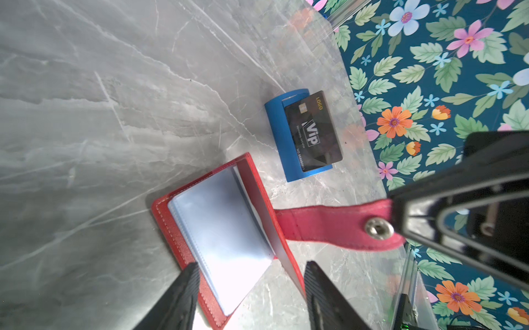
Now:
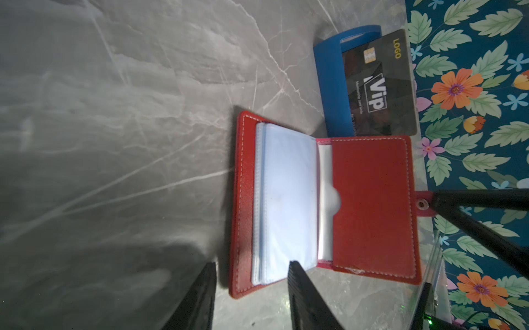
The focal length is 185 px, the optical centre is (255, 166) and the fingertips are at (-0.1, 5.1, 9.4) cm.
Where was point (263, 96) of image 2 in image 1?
[226, 141]
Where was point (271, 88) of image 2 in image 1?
[232, 135]
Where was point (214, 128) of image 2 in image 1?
[190, 166]
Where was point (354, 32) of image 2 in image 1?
[290, 94]
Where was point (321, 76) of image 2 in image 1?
[272, 123]
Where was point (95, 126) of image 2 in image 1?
[110, 170]
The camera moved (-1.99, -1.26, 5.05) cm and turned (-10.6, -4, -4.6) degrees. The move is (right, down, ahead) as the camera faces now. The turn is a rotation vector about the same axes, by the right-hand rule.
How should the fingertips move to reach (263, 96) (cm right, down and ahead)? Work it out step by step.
Match in image 1: (226, 141)
Lens distortion: small
With the camera's turn undone = (226, 141) rotated by (10.6, 4, 4.6) degrees = (242, 103)
Shift in x = 242 - 263 = -21 px
Pixels from centre = 242 - 255 = -13 px
Depth = (focal length × move right - pixels from centre × move ahead) / shift = (185 × (-1.99) - (-13) × 5.05) / (-21) = (-368.15 - (-65.65)) / (-21) = -302.5 / (-21) = 14.4 cm
Right of the camera ≈ 0.7 cm
Down from the camera ≈ -5.1 cm
Offset = (right, down, depth) - fingertips = (0.7, -5.1, 14.4) - (-0.1, 5.1, 9.4) = (0.8, -10.2, 5.0) cm
Between the fingers? no
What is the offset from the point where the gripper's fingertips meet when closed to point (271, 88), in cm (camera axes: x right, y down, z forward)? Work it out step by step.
Match in image 1: (232, 135)
Lens distortion: small
With the camera's turn undone = (232, 135) rotated by (10.6, 4, 4.6) degrees = (248, 97)
Shift in x = 248 - 271 = -23 px
Pixels from centre = 248 - 255 = -7 px
Depth = (focal length × move right - pixels from centre × move ahead) / shift = (185 × (-1.99) - (-7) × 5.05) / (-23) = (-368.15 - (-35.35)) / (-23) = -332.8 / (-23) = 14.5 cm
Right of the camera ≈ 1.3 cm
Down from the camera ≈ -5.7 cm
Offset = (right, down, depth) - fingertips = (1.3, -5.7, 14.5) - (-0.1, 5.1, 9.4) = (1.4, -10.8, 5.1) cm
Between the fingers? no
